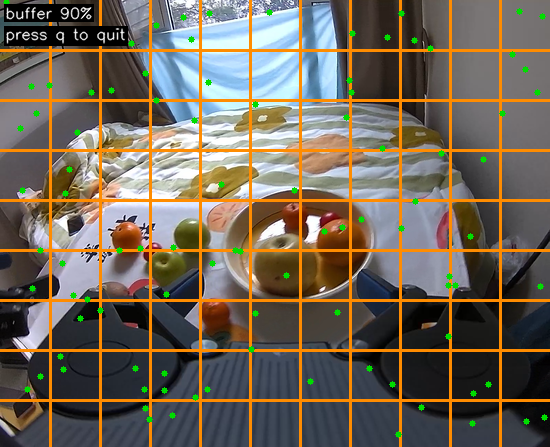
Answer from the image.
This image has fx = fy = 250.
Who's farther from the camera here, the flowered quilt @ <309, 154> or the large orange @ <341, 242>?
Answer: the flowered quilt
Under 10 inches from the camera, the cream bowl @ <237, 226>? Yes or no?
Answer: no
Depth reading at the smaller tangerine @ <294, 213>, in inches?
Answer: 14.4 inches
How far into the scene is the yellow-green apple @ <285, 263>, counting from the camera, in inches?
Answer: 10.3 inches
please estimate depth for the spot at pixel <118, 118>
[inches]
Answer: 62.3 inches
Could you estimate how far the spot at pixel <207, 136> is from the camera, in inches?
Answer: 46.8 inches
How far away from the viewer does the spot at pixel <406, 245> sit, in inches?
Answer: 12.9 inches
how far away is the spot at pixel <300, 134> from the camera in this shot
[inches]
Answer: 41.2 inches
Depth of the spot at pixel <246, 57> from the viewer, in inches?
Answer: 55.7 inches
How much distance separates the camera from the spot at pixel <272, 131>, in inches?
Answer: 43.8 inches
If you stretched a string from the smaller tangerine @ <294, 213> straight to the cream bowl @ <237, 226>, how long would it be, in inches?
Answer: 3.3 inches
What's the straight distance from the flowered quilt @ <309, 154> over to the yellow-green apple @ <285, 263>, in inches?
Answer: 27.5 inches
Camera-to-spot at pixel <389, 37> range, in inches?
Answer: 42.0 inches
